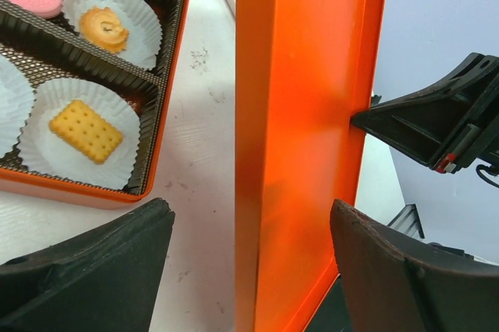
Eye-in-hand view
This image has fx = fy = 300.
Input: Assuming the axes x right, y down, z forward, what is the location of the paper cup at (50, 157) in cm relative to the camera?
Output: [-15.8, -1.0, 22.6]
